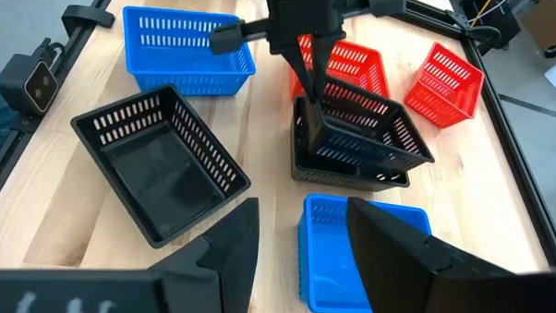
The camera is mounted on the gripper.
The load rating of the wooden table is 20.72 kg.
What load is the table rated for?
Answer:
The table is rated for 20.72 kg.
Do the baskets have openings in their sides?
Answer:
Yes, the baskets have rows of slots in their sides.
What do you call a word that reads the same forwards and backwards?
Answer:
A word that reads the same in both directions is called a palindrome.
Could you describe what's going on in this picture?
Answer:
Several plastic baskets in blue, black and red are spread over a light wooden tabletop. A black robotic gripper reaches in from the top and holds a black basket above or inside another black one. Another pair of dark gripper fingers shows at the bottom edge.
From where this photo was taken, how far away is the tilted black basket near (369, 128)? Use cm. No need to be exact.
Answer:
approximately 43 centimetres
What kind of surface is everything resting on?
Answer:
A light wooden tabletop
